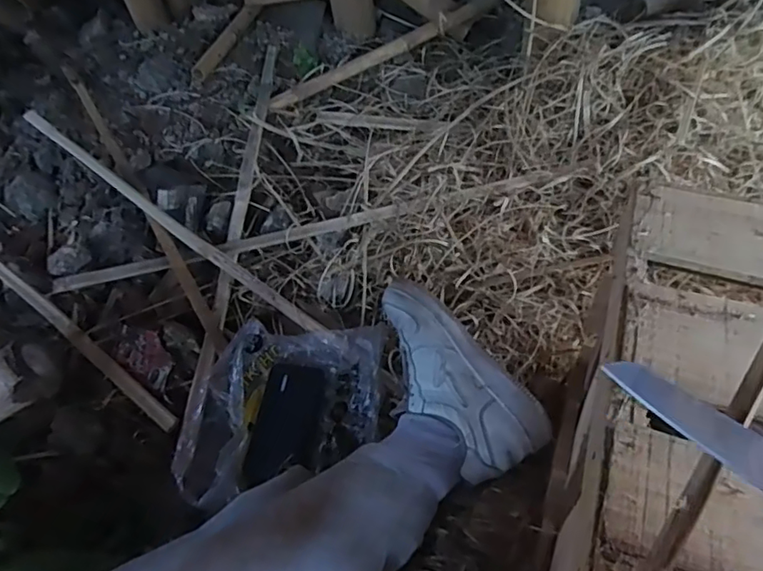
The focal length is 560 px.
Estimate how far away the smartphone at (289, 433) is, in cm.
73.0
